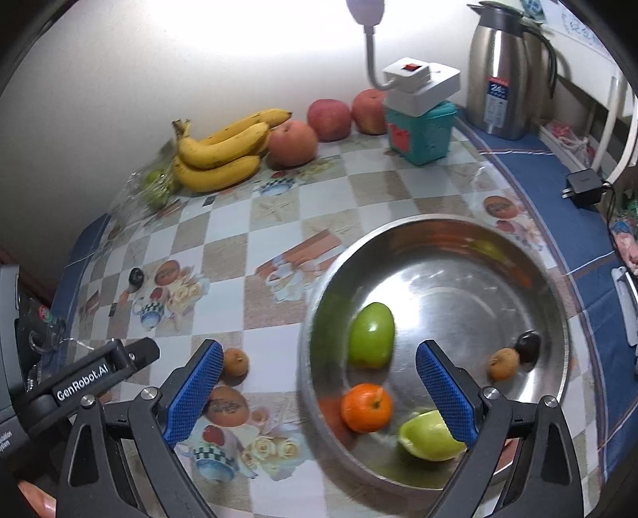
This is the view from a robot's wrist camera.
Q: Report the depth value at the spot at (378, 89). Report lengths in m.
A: Close to 0.184 m.
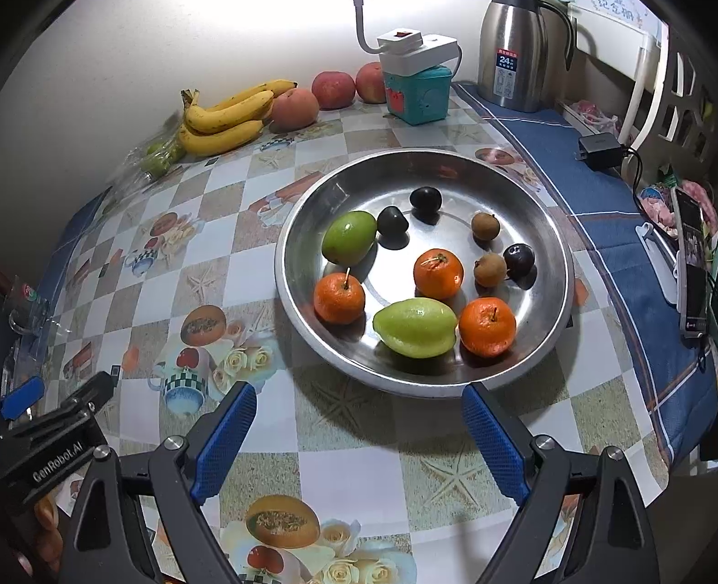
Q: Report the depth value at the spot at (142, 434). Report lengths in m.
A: Close to 0.176 m.
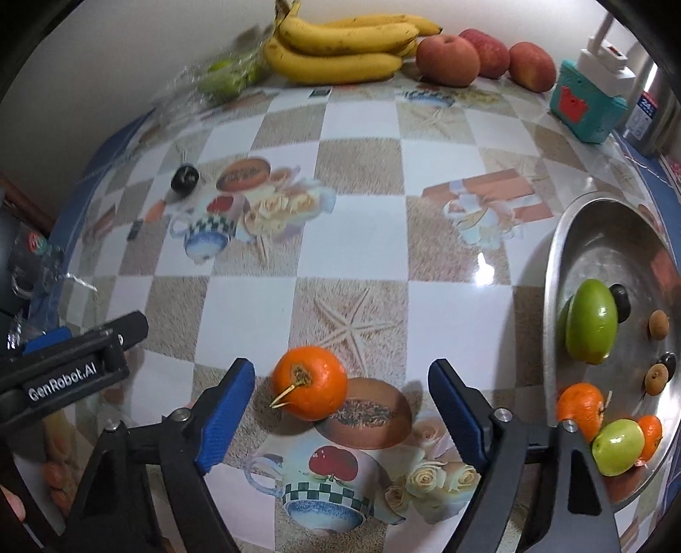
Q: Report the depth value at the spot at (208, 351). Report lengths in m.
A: Close to 0.154 m.
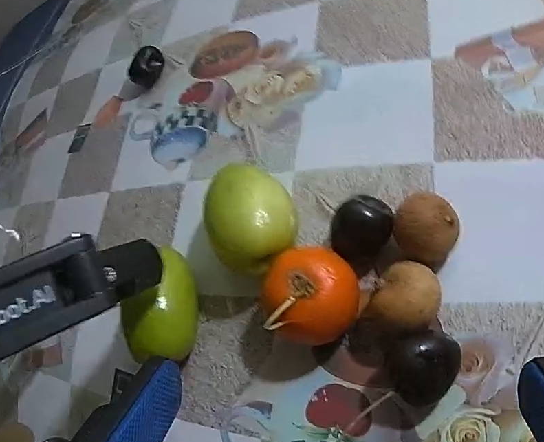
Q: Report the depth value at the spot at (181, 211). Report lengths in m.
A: Close to 0.229 m.
